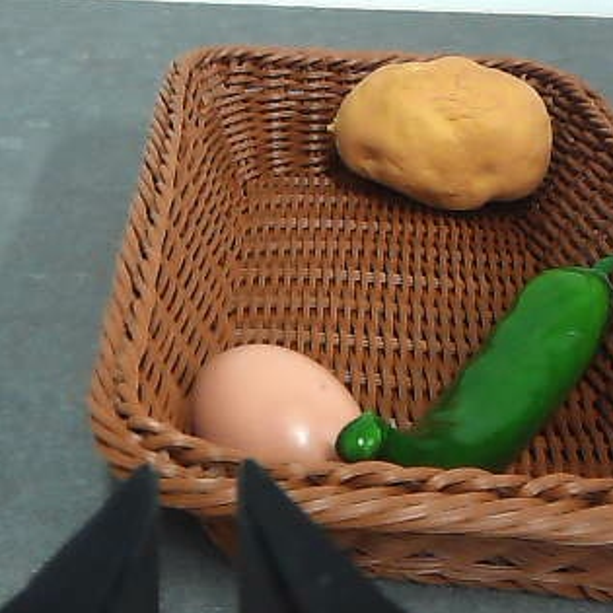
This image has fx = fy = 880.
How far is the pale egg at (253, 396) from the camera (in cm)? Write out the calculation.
Actual size ≈ 4.4 cm
Endpoints: (198, 375), (340, 430)
Size in pixels = √((340 − 198)² + (430 − 375)²) = 152 px
Depth = focal length × actual size ÷ size in pixels = 880 × 4.4 ÷ 152 = 25.5 cm
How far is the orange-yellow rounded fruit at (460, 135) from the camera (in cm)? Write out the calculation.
Actual size ≈ 9.1 cm
Endpoints: (346, 96), (547, 166)
Size in pixels = √((547 − 346)² + (166 − 96)²) = 213 px
Depth = focal length × actual size ÷ size in pixels = 880 × 9.1 ÷ 213 = 37.6 cm
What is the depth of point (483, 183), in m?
0.382
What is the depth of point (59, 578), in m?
0.090
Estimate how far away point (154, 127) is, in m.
0.355
